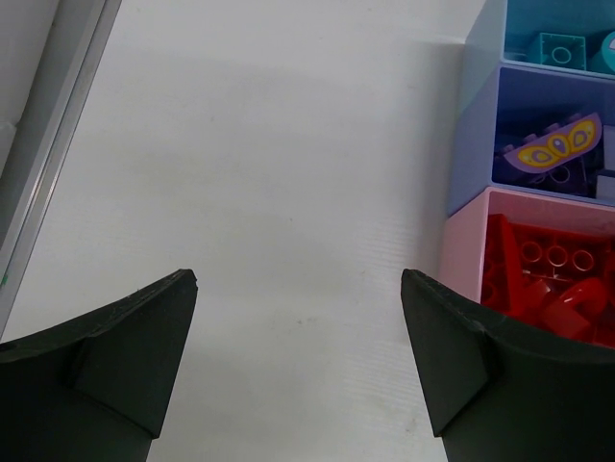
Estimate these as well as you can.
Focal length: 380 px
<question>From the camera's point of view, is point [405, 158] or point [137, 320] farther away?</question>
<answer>Farther: point [405, 158]</answer>
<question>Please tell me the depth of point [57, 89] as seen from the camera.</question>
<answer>Close to 35.0 cm.</answer>
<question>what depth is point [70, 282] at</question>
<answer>About 26.1 cm.</answer>
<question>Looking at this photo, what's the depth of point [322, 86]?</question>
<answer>Close to 28.9 cm.</answer>
